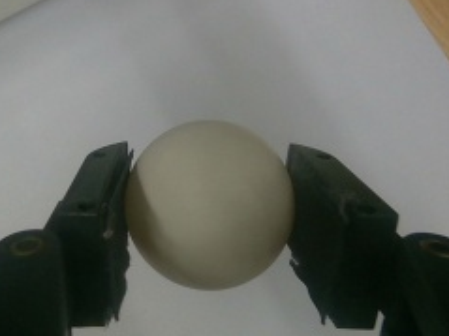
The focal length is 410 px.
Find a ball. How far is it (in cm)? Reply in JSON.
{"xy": [209, 198], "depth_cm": 9.0}
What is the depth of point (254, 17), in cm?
30.1
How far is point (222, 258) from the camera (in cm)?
8.9
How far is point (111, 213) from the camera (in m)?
0.08
